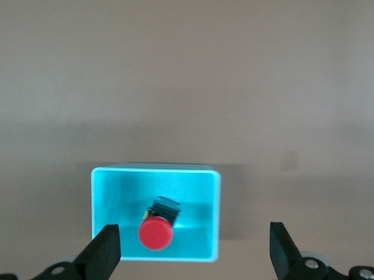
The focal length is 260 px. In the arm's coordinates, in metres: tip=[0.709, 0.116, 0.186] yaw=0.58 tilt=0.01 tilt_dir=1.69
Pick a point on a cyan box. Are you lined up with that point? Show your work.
Cyan box: at (198, 185)
Spot straight below the gripper: (204, 167)
Gap right in the picture: about -0.009 m
Gap up in the picture: about -0.029 m
Picture right, in the arm's axes = (cos(yaw), sin(yaw)) = (cos(0.58), sin(0.58)) = (0.836, 0.548)
Picture up, in the arm's axes = (-sin(yaw), cos(yaw)) = (-0.548, 0.836)
Move = gap right * picture right + gap up * picture up = -0.009 * (0.836, 0.548) + (-0.029) * (-0.548, 0.836) = (0.008, -0.029) m
Goal = tip + move = (0.709, 0.116) + (0.008, -0.029) = (0.717, 0.087) m
Length of the move = sqrt(0.008^2 + (-0.029)^2) = 0.030 m
Lined up (within 0.02 m)? 0.030 >= 0.02, so no
